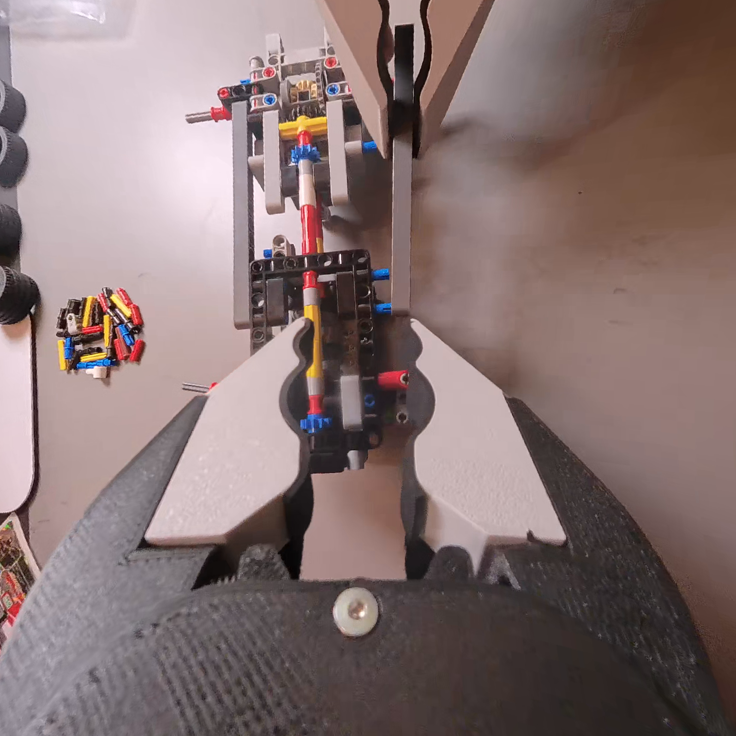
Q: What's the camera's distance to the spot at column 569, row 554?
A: 6.3 centimeters.
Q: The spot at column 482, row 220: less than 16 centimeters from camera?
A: Nope.
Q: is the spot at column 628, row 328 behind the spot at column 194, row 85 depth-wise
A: Nope.
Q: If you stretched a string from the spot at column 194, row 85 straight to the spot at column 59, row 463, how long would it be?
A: 29.0 centimeters.
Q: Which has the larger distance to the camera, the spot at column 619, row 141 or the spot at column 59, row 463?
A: The spot at column 59, row 463.
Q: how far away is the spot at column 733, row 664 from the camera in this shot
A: 16.2 centimeters.
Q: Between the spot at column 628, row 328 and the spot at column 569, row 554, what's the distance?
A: 15.2 centimeters.
